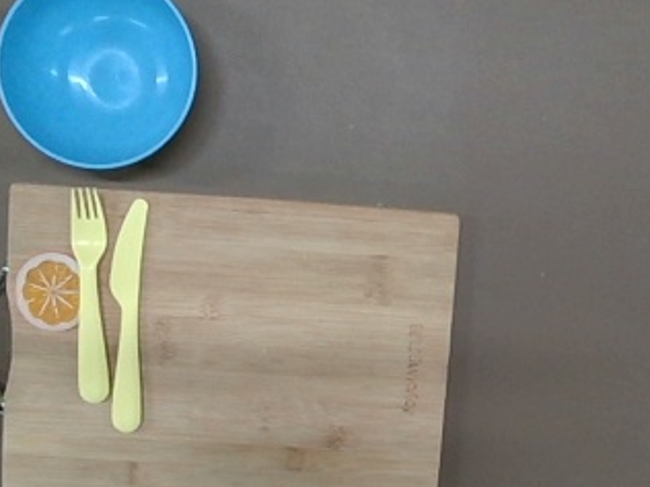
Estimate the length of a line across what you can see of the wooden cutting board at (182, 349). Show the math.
Actual size ≈ 32.0 cm
Edges: (13, 339), (446, 367)
Size in pixels = √((446 - 13)² + (367 - 339)²) = 434 px
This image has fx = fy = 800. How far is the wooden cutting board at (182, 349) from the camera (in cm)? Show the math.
Depth = focal length × actual size / size in pixels = 800 × 32.0 / 434 = 59.0 cm
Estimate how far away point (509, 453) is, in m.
0.616
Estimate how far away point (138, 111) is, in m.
0.572
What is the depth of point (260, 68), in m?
0.583
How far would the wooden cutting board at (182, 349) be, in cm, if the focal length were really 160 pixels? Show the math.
Depth = focal length × actual size / size in pixels = 160 × 32.0 / 434 = 11.8 cm
